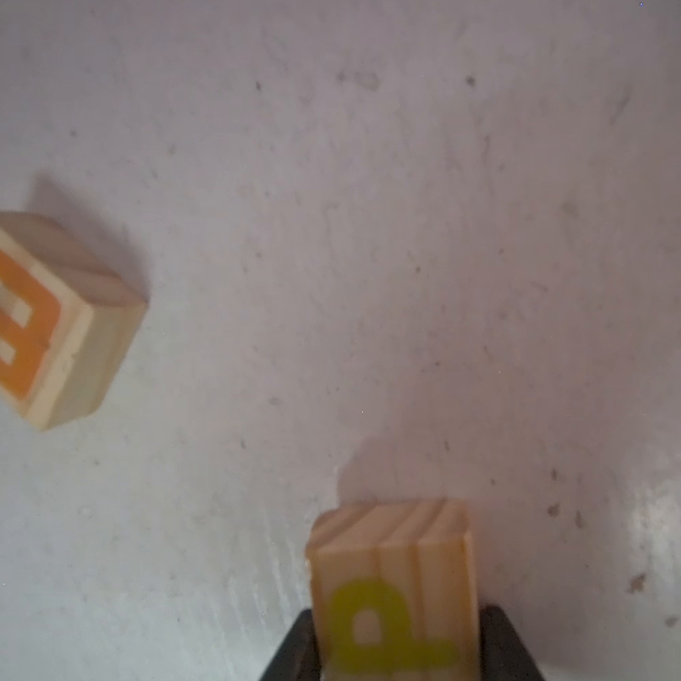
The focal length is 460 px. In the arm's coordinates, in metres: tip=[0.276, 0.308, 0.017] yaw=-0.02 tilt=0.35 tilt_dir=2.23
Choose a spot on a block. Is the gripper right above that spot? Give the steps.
Block: at (388, 555)
Where the gripper would land: (409, 634)
Gap right in the image ≈ -0.001 m
Gap up in the image ≈ 0.023 m
Image right, in the arm's axes = (cos(yaw), sin(yaw)) = (cos(-0.02), sin(-0.02)) = (1.000, -0.020)
Image up, in the arm's axes = (-sin(yaw), cos(yaw)) = (0.020, 1.000)
Move = gap right * image right + gap up * image up = -0.001 * (1.000, -0.020) + 0.023 * (0.020, 1.000) = (-0.001, 0.023) m
Goal = tip + move = (0.276, 0.308) + (-0.001, 0.023) = (0.275, 0.331) m
Distance to move = sqrt((-0.001)^2 + 0.023^2) = 0.023 m
Lined up (within 0.02 m)? 0.023 >= 0.02, so no
